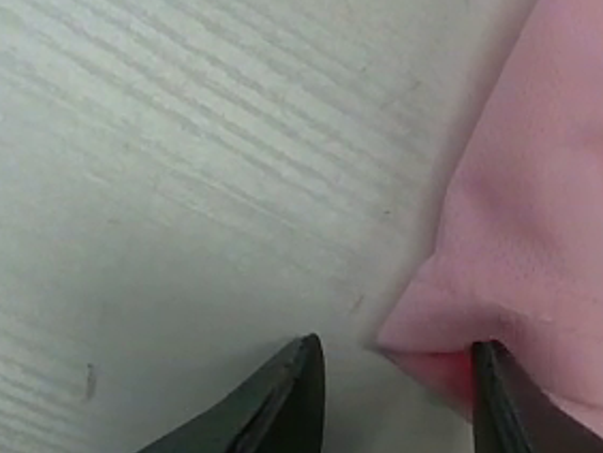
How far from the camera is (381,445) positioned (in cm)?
15.7

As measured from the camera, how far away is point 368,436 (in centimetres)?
15.7

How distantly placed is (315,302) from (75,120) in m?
0.052

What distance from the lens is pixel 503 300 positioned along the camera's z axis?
152 mm

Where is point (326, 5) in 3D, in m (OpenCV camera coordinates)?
(0.005, -0.040, 0.156)

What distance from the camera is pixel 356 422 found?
15.7 centimetres

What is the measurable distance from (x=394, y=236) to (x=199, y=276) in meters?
0.036

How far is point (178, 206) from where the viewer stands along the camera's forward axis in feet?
0.497

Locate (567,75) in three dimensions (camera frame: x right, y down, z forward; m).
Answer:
(0.050, -0.028, 0.154)

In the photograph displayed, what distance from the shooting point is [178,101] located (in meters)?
0.152

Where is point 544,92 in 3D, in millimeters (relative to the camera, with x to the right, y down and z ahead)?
(45, -25, 153)

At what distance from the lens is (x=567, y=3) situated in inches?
6.15

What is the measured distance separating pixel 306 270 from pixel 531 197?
0.043 meters

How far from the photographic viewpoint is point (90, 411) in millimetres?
149

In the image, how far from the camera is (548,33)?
15.6 cm

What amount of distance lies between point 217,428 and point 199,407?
0.179ft
